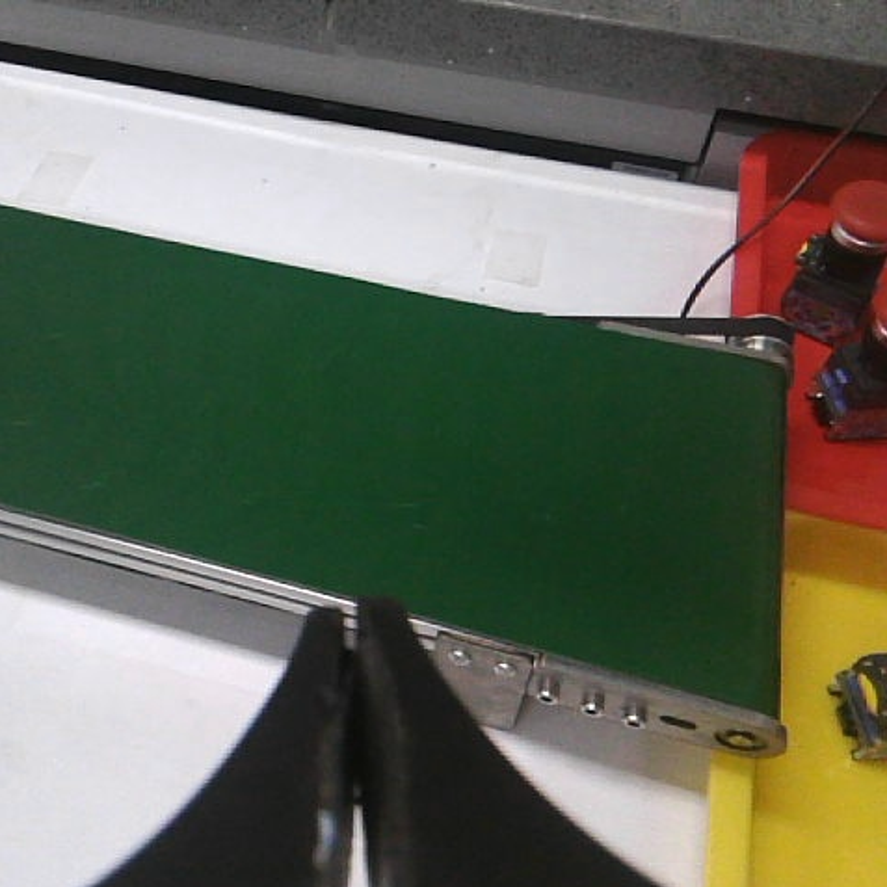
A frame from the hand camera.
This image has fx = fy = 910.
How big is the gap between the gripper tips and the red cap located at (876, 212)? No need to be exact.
40 cm
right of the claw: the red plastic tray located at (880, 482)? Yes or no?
yes
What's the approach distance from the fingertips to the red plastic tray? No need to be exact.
28 cm
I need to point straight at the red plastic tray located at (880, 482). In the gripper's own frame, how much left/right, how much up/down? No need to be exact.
23 cm to the right and 10 cm down
